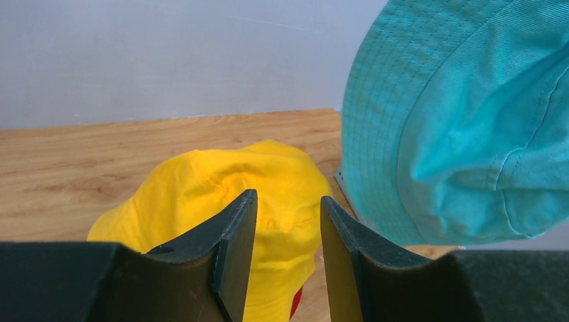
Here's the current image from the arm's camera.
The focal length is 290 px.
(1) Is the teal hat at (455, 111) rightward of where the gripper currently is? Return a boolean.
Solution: true
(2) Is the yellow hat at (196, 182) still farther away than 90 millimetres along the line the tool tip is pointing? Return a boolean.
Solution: false
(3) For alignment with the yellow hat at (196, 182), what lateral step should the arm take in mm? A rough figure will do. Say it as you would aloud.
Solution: left: seventy-three millimetres
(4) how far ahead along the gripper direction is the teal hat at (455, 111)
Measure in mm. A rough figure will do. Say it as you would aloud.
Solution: sixty-eight millimetres
